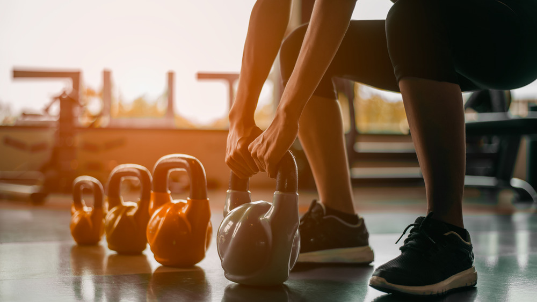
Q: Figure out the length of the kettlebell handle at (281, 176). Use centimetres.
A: I make the kettlebell handle at (281, 176) about 14.8 centimetres.
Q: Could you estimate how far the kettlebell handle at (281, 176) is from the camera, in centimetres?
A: Its depth is about 134.3 centimetres.
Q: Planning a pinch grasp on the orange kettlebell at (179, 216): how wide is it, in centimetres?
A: Around 14.9 centimetres across.
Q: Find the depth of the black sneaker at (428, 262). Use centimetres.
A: Roughly 135.2 centimetres from the viewpoint.
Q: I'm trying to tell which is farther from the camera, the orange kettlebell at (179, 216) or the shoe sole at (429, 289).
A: The orange kettlebell, it's more distant.
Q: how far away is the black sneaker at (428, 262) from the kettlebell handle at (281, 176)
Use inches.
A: They're about 14.4 inches apart.
